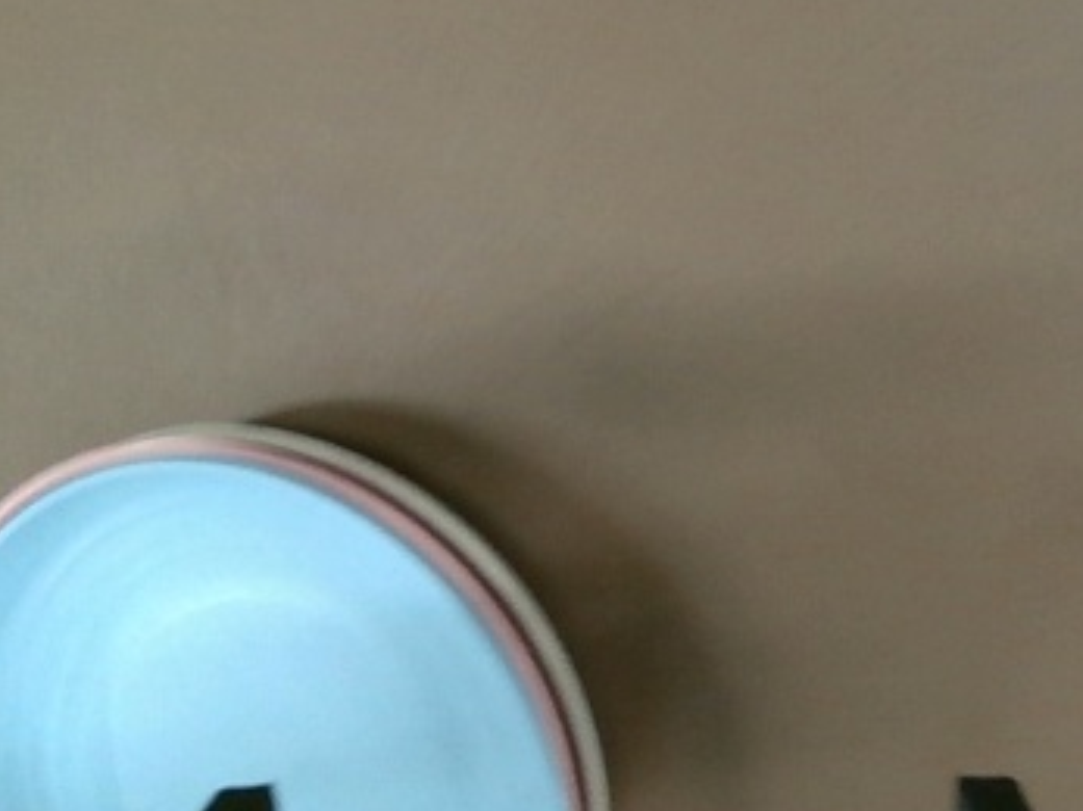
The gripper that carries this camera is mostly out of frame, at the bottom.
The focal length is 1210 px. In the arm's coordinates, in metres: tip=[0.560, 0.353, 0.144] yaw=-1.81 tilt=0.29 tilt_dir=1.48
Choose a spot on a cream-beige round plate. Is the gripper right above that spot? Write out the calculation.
Cream-beige round plate: pixel (591, 768)
Where the gripper would land: (815, 518)
Error right in the picture ≈ -0.051 m
Error up in the picture ≈ -0.061 m
Picture right, in the arm's axes = (cos(yaw), sin(yaw)) = (cos(-1.81), sin(-1.81)) = (-0.237, -0.972)
Picture up, in the arm's axes = (-sin(yaw), cos(yaw)) = (0.972, -0.237)
Move = error right × picture right + error up × picture up = -0.051 × (-0.237, -0.972) + (-0.061) × (0.972, -0.237) = (-0.047, 0.064) m
Target = tip + move = (0.560, 0.353) + (-0.047, 0.064) = (0.513, 0.417) m
Length of the move = √((-0.047)² + 0.064²) = 0.079 m
Lined up (within 0.02 m)? 0.079 ≥ 0.02, so no
